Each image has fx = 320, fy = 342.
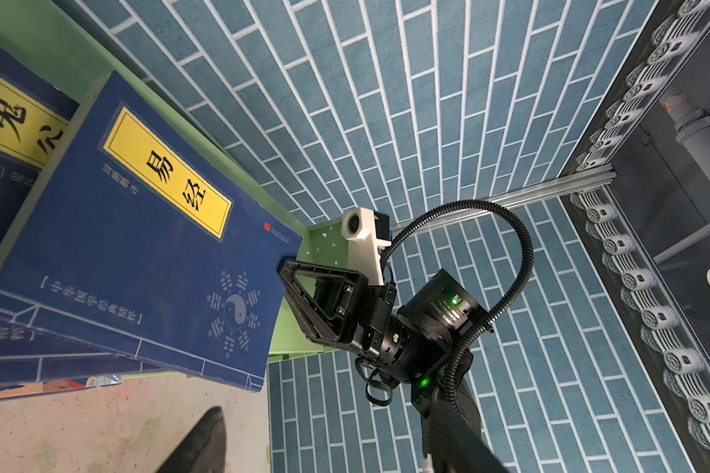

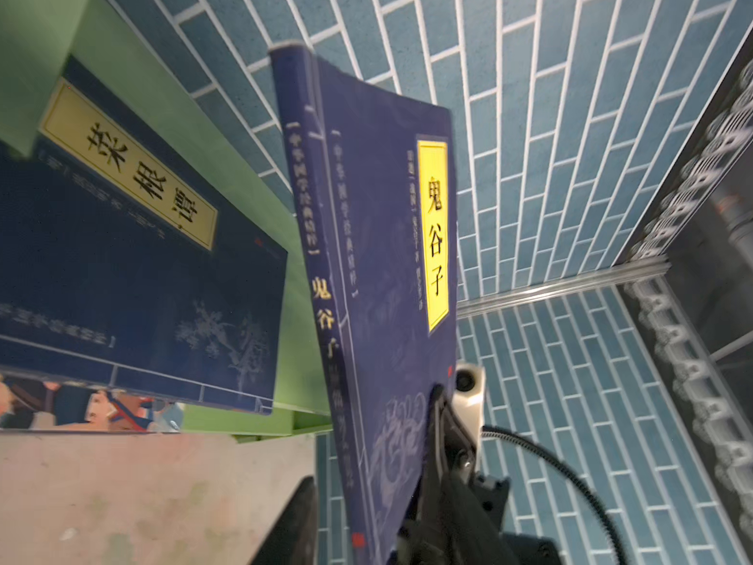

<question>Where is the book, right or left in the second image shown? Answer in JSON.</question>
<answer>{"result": "left"}</answer>
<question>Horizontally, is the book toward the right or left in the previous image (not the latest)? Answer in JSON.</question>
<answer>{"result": "left"}</answer>
